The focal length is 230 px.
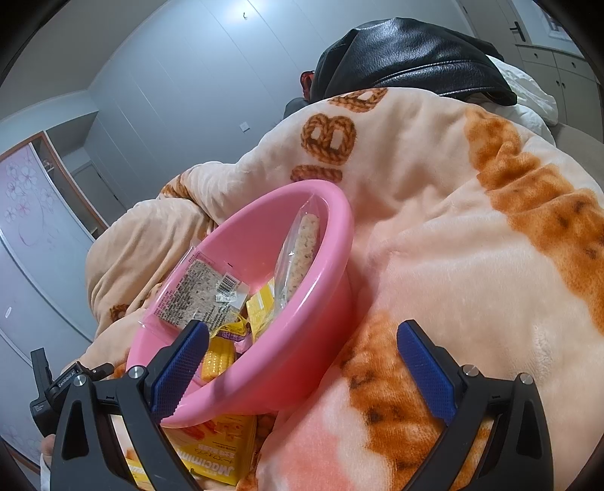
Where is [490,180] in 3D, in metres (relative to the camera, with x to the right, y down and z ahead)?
(0.121, -0.051, 0.107)

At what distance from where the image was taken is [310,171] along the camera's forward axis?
0.776 ft

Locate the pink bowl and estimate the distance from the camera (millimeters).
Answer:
[302,359], 119 millimeters

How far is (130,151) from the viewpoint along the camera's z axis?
1474mm

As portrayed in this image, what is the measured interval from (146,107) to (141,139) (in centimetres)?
29.3

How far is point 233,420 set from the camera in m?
0.155

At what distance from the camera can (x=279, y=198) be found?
0.243 metres

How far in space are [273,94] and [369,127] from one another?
175.4 centimetres

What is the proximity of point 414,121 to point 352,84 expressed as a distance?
0.184m

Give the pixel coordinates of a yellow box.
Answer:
(211, 457)

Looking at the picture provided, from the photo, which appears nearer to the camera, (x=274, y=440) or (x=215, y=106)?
(x=274, y=440)

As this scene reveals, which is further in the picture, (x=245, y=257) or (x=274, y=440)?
(x=245, y=257)

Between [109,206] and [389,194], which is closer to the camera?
[389,194]

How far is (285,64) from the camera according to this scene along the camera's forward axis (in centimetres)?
133.2

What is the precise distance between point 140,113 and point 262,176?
2008 mm

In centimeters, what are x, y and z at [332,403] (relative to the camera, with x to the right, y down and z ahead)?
(1.4, 6.5, 9.1)

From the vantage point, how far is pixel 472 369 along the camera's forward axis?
0.164 feet

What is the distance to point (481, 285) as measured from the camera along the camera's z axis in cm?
7.0

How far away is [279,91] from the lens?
146.3 cm
